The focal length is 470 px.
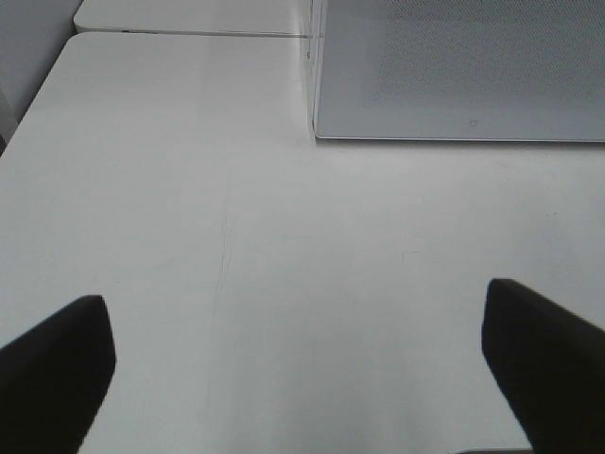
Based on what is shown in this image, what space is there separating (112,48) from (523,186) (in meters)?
0.56

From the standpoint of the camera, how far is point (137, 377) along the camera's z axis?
356mm

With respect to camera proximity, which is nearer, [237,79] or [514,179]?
[514,179]

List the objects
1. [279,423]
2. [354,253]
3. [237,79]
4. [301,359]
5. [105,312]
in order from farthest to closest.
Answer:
[237,79]
[354,253]
[301,359]
[279,423]
[105,312]

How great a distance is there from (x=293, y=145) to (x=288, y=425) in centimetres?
30.0

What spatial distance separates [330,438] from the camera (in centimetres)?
33.0

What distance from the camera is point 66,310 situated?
0.11 m

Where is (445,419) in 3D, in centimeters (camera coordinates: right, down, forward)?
(10.5, 15.4, 34.0)

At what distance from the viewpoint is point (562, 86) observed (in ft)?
1.58

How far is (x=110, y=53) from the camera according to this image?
0.65 metres

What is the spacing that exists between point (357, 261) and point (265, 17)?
1.512 feet

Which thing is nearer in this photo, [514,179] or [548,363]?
[548,363]

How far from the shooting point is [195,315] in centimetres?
39.1

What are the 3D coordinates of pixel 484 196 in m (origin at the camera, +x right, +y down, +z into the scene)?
(0.190, -0.010, 0.484)

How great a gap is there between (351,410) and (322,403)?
2.1 centimetres

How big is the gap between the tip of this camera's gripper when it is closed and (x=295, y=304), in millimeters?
284

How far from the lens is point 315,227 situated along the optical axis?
45.5 cm

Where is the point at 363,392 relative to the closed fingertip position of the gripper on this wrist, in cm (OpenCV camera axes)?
(4.7, 10.7, 23.1)

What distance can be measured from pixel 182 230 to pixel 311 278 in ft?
0.44

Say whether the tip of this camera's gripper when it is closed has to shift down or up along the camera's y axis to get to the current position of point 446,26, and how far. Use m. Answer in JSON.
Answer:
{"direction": "up", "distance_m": 0.197}

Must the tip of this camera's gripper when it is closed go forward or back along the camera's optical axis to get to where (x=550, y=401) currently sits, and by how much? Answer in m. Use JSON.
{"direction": "back", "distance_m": 0.026}

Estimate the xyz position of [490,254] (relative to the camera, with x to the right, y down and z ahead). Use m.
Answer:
(0.176, 0.045, 0.436)

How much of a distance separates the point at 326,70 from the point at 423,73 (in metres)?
0.10

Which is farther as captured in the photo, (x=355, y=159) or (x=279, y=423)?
(x=355, y=159)

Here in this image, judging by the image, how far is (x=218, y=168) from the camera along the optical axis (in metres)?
0.51

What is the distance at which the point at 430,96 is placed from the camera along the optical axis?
1.602ft

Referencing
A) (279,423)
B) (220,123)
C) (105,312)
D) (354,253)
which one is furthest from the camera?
(220,123)
